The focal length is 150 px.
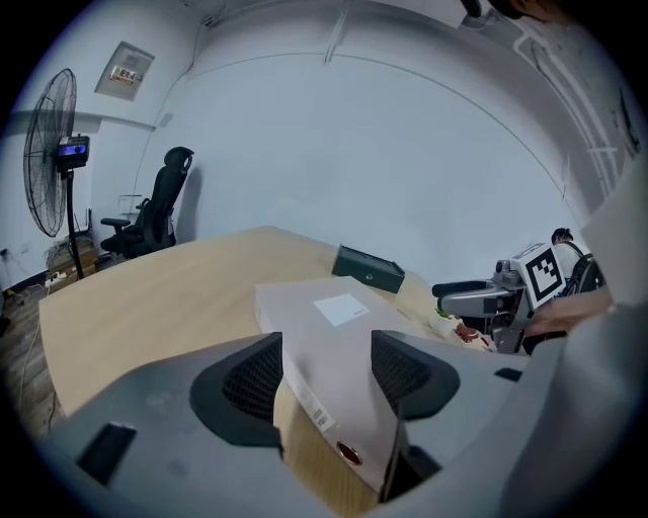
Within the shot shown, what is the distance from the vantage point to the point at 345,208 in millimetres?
900

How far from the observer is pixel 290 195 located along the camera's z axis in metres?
0.926

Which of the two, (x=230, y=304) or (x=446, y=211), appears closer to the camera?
(x=230, y=304)

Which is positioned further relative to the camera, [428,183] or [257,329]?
[428,183]

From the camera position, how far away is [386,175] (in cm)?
80.8

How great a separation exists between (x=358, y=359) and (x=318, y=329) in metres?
0.060

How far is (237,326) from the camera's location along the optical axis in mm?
204

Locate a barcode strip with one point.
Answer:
(317, 413)

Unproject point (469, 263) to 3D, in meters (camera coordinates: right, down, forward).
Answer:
(1.021, 0.035, 0.858)

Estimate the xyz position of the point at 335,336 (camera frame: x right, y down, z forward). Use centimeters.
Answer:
(1.2, 9.7, 17.7)

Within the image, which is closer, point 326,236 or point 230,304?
point 230,304

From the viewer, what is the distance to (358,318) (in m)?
0.225

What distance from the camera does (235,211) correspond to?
3.296 feet

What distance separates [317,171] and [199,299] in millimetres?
901

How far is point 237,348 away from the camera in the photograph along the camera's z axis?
5.8 cm

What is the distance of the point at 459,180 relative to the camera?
2.404 feet

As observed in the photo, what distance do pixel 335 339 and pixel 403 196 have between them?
0.922m

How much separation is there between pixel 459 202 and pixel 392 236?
51.7cm
